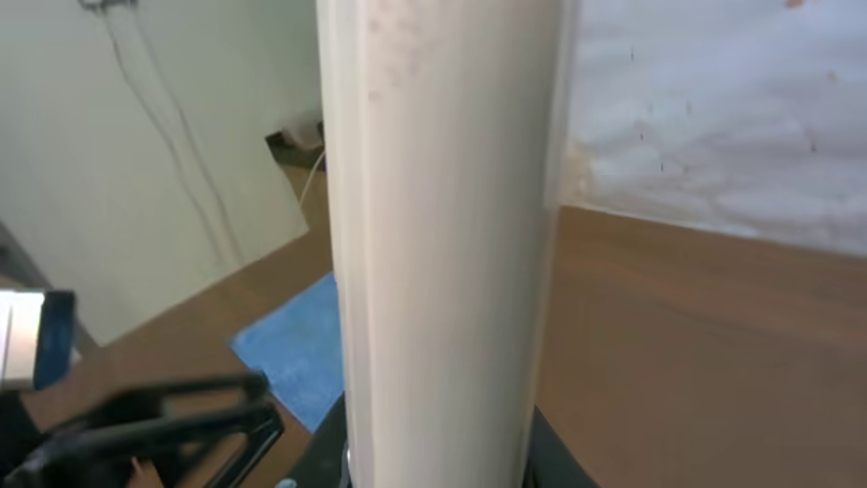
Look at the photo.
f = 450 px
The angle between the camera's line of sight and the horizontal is 29°.
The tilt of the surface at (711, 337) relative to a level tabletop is 0°.
